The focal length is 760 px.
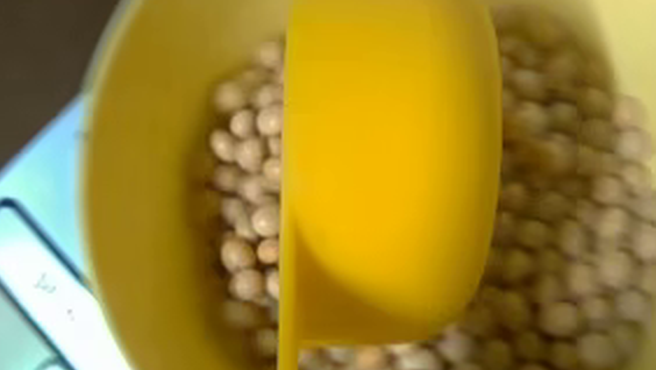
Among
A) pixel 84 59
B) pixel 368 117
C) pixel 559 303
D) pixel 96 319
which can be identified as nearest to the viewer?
pixel 368 117

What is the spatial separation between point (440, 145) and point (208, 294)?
2.65 inches

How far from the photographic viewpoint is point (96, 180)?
128mm

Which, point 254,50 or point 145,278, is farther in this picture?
point 254,50

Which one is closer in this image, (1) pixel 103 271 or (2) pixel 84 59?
(1) pixel 103 271

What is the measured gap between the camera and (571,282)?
0.15 meters

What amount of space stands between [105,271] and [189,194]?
32 mm

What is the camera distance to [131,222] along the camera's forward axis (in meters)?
0.14

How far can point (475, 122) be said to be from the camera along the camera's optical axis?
0.347 ft

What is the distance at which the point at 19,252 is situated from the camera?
190 mm

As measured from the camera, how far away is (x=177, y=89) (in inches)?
5.76

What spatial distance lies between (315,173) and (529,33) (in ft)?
0.28

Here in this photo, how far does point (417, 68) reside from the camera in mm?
104

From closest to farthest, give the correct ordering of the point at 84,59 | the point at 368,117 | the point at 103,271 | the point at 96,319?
the point at 368,117 < the point at 103,271 < the point at 96,319 < the point at 84,59

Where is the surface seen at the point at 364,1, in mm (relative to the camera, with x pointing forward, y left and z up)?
(108, -5, 25)

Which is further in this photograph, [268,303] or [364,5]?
[268,303]

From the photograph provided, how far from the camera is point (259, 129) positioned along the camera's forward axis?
0.530 ft

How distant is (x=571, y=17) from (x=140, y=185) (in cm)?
9.2

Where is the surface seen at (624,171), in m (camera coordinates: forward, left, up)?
(0.156, -0.059, 0.002)

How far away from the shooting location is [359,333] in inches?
4.20

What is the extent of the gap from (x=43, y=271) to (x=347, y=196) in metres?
0.12

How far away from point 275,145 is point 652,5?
0.07m

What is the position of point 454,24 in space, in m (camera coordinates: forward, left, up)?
(0.109, -0.017, 0.022)
